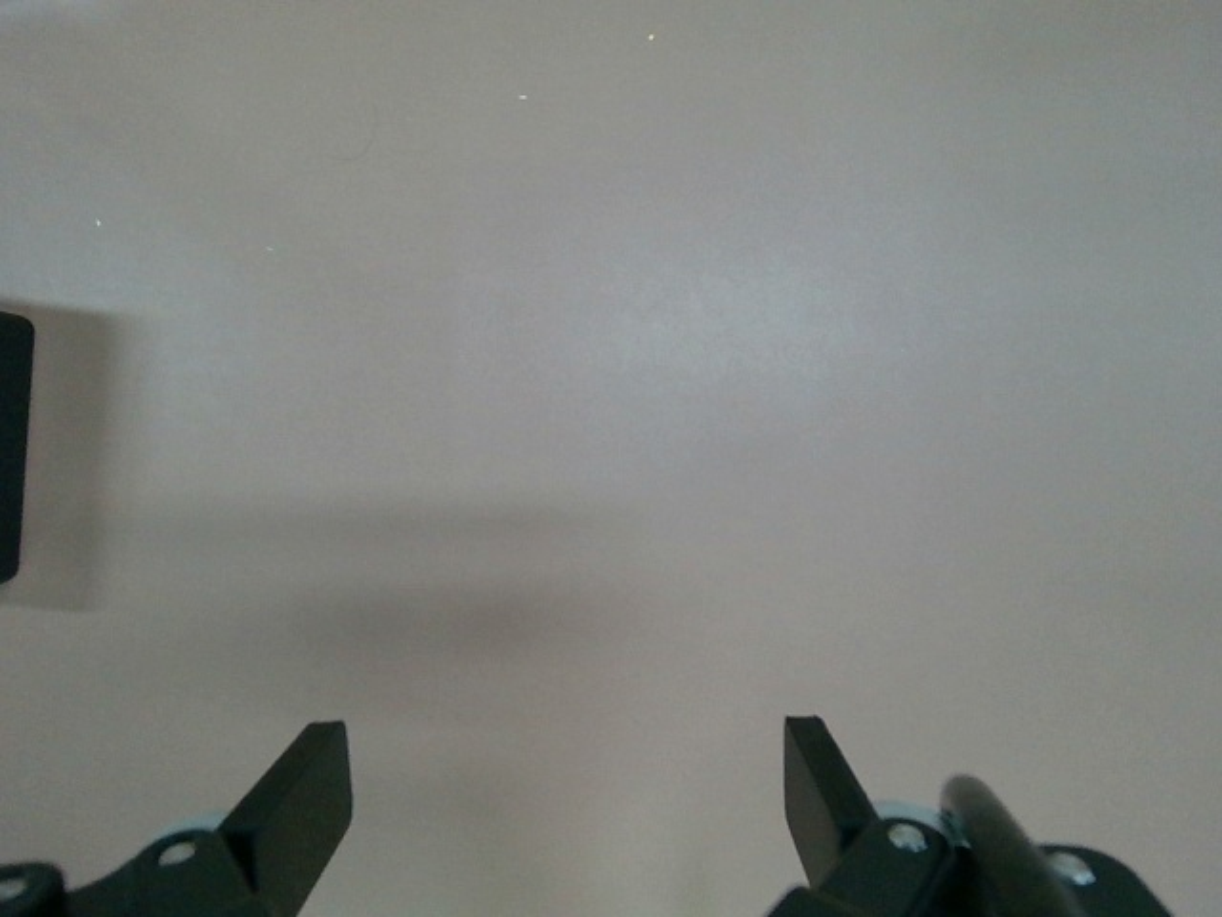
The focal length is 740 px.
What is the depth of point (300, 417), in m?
0.612
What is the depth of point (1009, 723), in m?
0.638
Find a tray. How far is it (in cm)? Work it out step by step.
Position in the image: (12, 449)
Opposite edges: (17, 316), (17, 574)
Size in the image = 574 − 316 = 258 px
Physical size ≈ 21.5 cm
Distance from the camera = focal length × physical size ÷ size in the image = 740 × 21.5 ÷ 258 = 61.7 cm
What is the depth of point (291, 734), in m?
0.635
